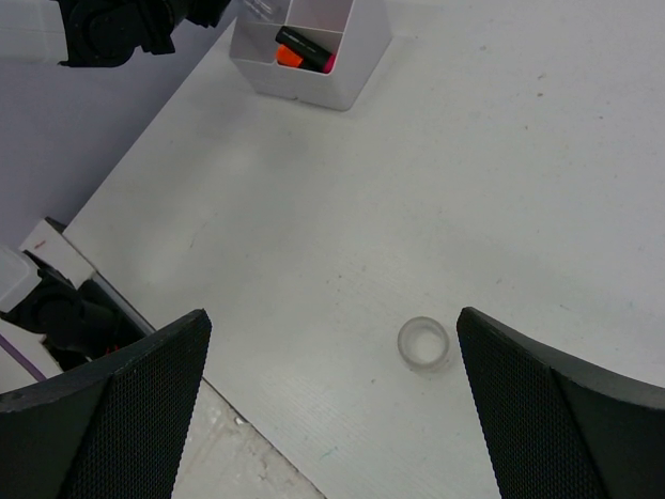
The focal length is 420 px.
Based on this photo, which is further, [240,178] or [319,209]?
[240,178]

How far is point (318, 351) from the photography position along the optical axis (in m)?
0.456

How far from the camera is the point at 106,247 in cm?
65.1

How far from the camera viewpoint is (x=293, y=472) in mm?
410

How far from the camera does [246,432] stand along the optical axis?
443 millimetres

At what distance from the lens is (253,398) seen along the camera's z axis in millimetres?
461

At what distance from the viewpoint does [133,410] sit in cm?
9.3

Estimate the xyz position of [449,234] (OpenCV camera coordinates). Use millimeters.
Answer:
(127, -16, 455)

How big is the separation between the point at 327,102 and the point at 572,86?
0.299m

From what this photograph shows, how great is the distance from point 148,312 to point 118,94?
1.300ft

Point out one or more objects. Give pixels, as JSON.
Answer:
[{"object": "clear tape ring", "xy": [424, 344]}]

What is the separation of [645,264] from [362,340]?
27.4 centimetres

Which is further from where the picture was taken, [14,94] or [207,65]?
[207,65]

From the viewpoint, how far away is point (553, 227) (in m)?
0.418

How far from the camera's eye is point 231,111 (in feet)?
2.200

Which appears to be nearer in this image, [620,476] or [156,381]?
[620,476]

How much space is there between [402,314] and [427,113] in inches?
10.27

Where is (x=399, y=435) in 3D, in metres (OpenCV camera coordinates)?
(0.063, 0.176, 0.392)
